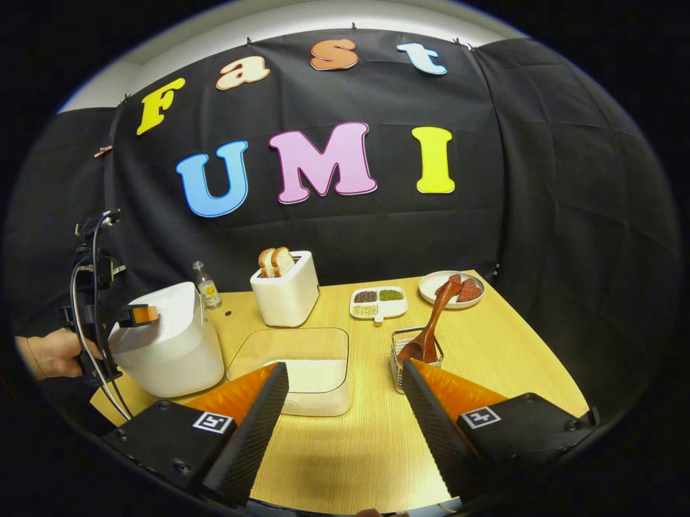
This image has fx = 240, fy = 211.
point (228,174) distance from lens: 750 mm
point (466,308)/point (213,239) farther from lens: point (213,239)
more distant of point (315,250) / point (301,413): point (315,250)
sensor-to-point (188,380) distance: 302 mm
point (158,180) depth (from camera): 676 mm
